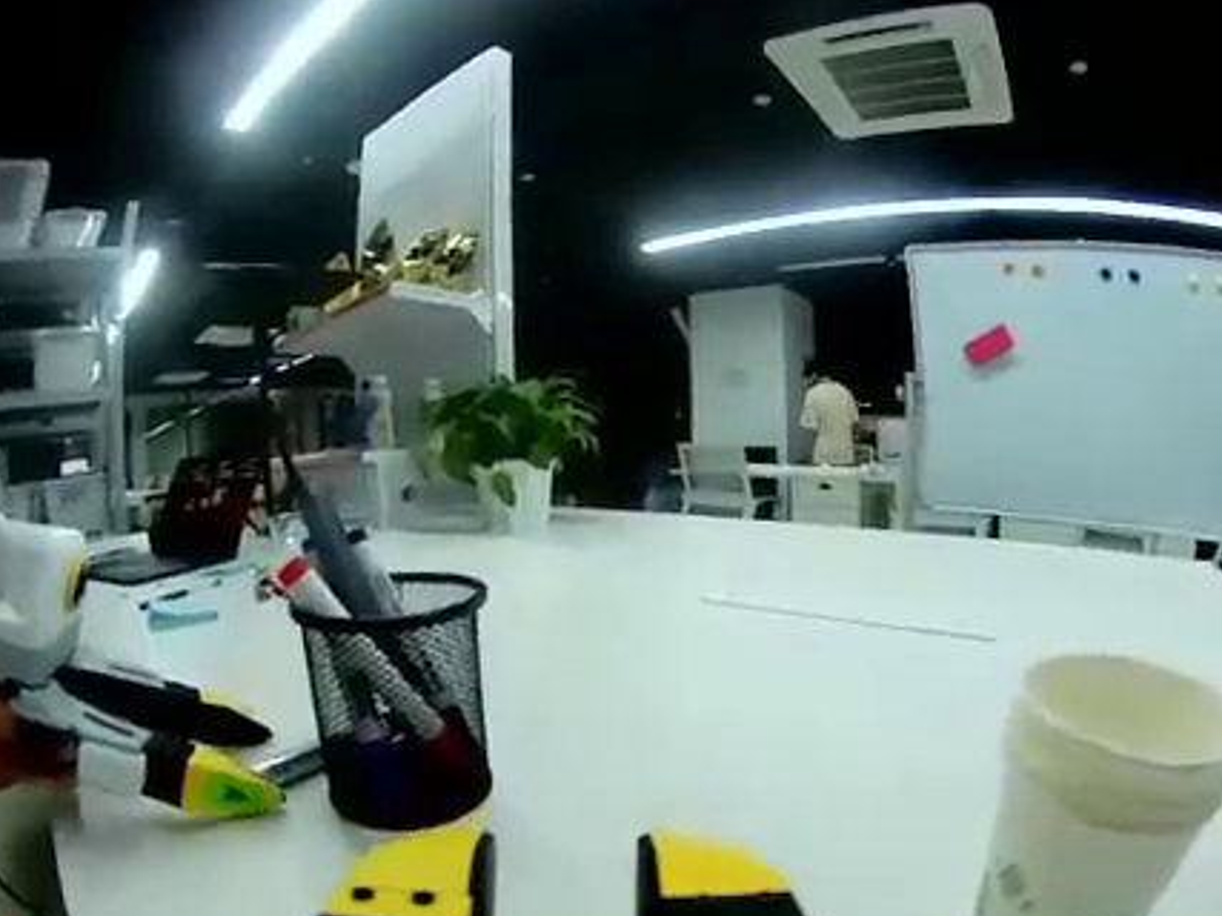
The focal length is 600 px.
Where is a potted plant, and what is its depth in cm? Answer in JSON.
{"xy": [502, 430], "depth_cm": 106.9}
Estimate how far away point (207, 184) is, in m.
2.875
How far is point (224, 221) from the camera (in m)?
3.430
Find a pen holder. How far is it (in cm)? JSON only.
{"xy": [396, 679], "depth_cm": 22.7}
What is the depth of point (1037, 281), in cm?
88.2
